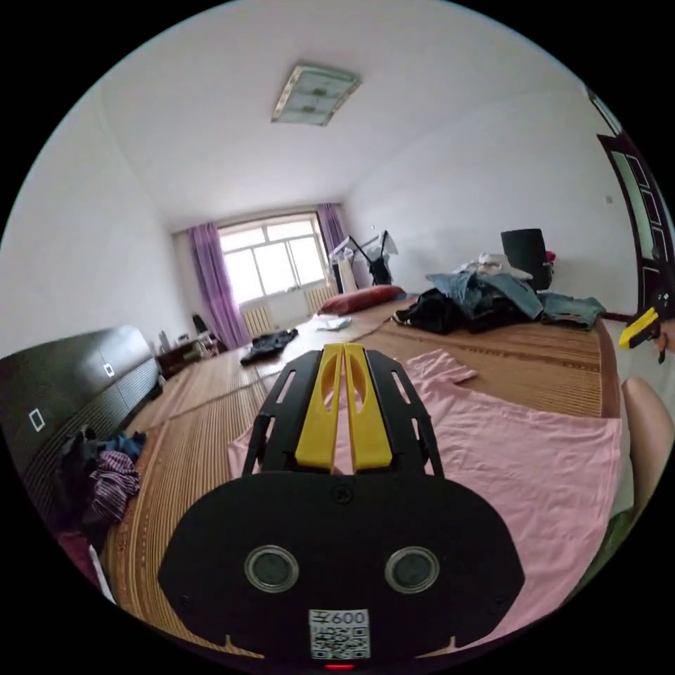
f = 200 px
(1) Tell which is farther away: pixel (385, 205) or pixel (480, 438).
Solution: Pixel (385, 205).
(2) How far away does pixel (317, 245) sit from the point where this was shot in meters?
Solution: Roughly 4.68 m.
(3) What is the Euclidean distance between pixel (480, 438) and pixel (330, 422) in meters?
Solution: Roughly 0.48 m.
(4) Work out which of pixel (330, 422) and pixel (309, 221) is closer to the camera.
Solution: Pixel (330, 422).
(5) Compute the depth difference, pixel (295, 264) minus pixel (191, 200). (Unit: meters)
Solution: Roughly 2.18 m.
